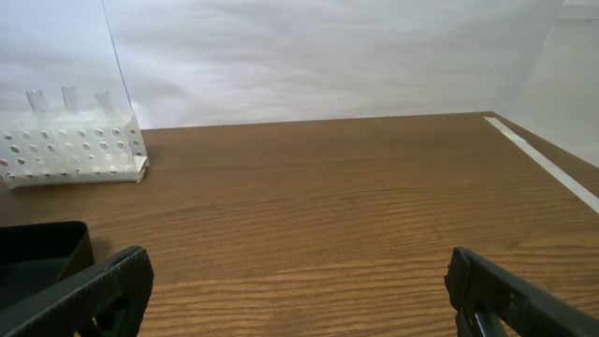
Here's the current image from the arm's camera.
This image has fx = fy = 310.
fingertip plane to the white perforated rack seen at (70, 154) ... 10.6 in
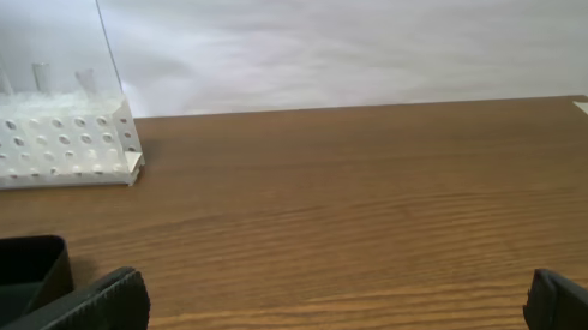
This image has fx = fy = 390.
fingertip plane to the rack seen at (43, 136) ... 10.7 in
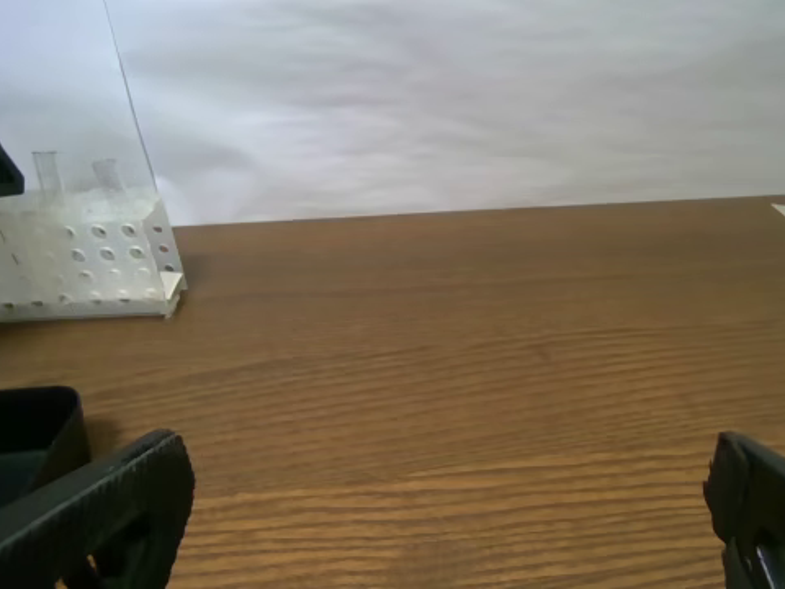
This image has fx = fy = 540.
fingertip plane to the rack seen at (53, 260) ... 10.7 in
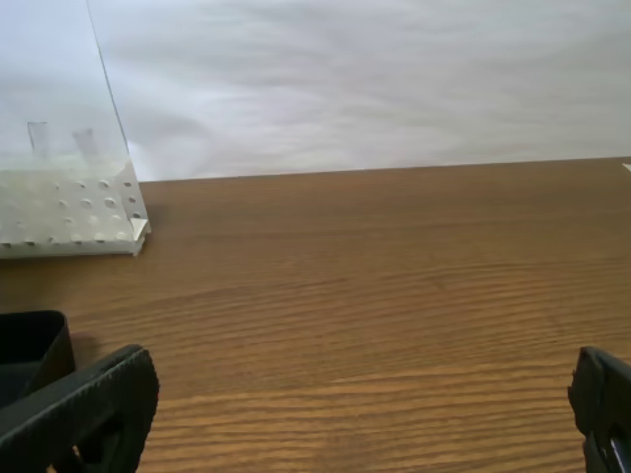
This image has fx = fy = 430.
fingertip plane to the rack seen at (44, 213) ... 10.6 in
